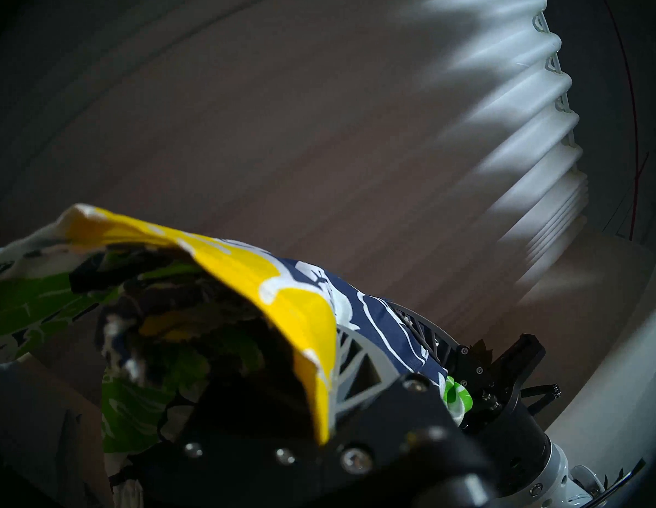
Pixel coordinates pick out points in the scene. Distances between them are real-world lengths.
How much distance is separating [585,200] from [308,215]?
1.92 metres

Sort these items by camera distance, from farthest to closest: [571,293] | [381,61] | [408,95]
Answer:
[571,293] → [408,95] → [381,61]

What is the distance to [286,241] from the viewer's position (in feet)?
2.81

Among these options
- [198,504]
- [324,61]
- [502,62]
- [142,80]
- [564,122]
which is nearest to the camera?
[198,504]

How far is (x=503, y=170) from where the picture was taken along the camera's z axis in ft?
3.76

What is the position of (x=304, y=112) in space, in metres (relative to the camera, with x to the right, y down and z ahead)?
(-0.069, -0.413, 0.754)

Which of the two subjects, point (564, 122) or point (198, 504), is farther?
point (564, 122)

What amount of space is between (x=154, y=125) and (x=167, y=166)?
0.351ft

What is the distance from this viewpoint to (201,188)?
28.29 inches

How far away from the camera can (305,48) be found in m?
0.69

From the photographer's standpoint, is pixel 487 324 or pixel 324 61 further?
pixel 487 324

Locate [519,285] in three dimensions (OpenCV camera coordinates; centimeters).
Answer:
(113.6, 18.6, 147.7)

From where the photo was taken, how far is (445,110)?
3.098 ft

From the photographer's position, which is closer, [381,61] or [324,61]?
[324,61]

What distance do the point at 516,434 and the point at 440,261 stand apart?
41.12 inches

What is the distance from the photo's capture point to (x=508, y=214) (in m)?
1.24

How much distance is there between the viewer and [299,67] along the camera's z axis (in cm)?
70.5

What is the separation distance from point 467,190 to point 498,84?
0.49 meters

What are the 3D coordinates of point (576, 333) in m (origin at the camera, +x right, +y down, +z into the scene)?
(1.392, 0.444, 1.256)

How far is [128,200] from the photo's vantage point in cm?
65.1

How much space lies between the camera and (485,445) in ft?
0.52

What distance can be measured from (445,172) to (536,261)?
99.2 centimetres

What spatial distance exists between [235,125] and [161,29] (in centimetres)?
30.9
